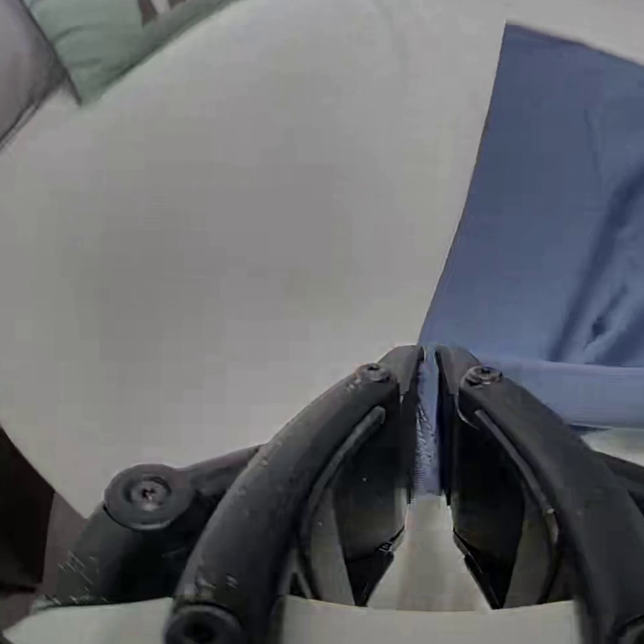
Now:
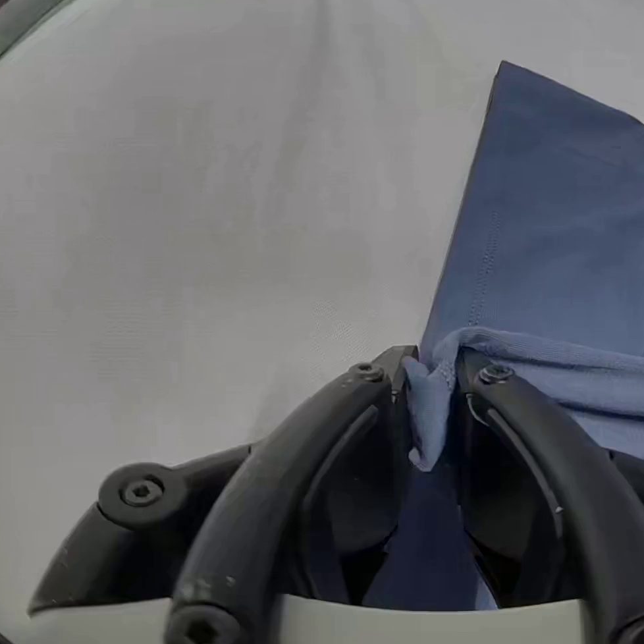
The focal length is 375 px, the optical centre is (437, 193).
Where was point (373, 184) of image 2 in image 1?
[449, 87]
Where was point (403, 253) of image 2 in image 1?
[470, 108]
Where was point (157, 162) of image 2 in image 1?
[326, 88]
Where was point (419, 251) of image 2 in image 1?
[478, 107]
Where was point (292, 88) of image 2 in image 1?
[393, 56]
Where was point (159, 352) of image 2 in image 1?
[353, 151]
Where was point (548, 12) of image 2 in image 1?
[531, 12]
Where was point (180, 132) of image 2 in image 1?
[335, 76]
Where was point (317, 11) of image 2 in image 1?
[391, 23]
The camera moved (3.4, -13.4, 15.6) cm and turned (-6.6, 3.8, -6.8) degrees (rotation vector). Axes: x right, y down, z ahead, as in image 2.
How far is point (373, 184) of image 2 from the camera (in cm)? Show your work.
Match in image 1: (449, 87)
Lens distortion: small
Without the rotation = (449, 87) rotated by (6.6, -3.8, 6.8) degrees = (440, 40)
Disparity in y = 40 - 184 = -144 px
Pixels from centre = 40 - 193 = -153 px
Depth = (focal length · move down - pixels from centre · move ahead) / disparity = (375 · (-13.4) - (-153) · 15.6) / (-144) = (-5025 - (-2386.8)) / (-144) = -2638.2 / (-144) = 18.3 cm
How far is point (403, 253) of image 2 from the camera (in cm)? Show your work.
Match in image 1: (470, 108)
Lens distortion: small
Without the rotation = (470, 108) rotated by (6.6, -3.8, 6.8) degrees = (458, 65)
Disparity in y = 65 - 253 = -188 px
Pixels from centre = 65 - 193 = -128 px
Depth = (focal length · move down - pixels from centre · move ahead) / disparity = (375 · (-13.4) - (-128) · 15.6) / (-188) = (-5025 - (-1996.8)) / (-188) = -3028.2 / (-188) = 16.1 cm
